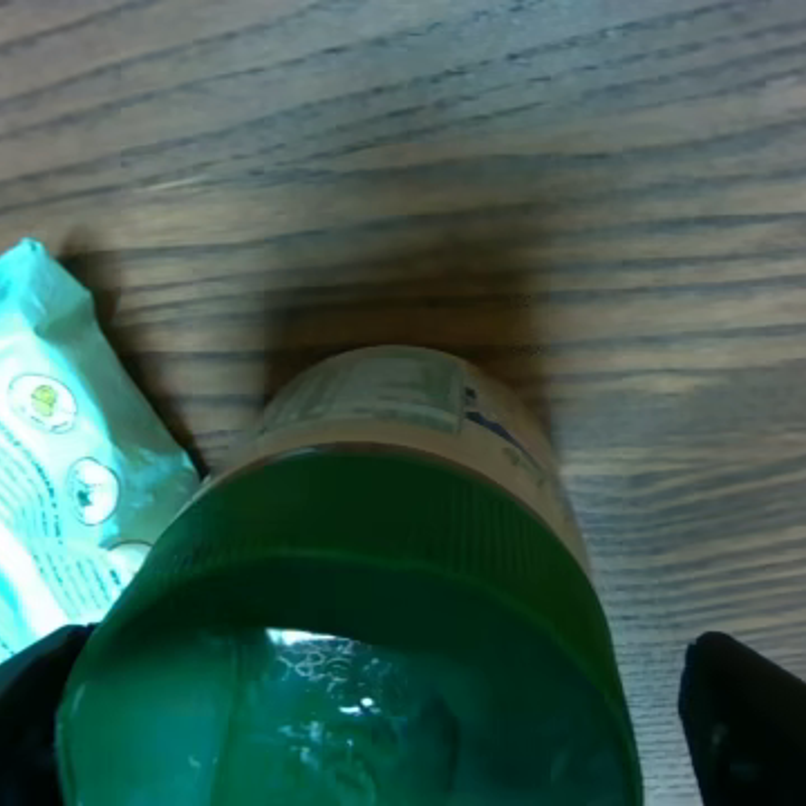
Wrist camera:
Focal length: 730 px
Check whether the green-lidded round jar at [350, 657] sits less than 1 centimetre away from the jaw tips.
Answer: No
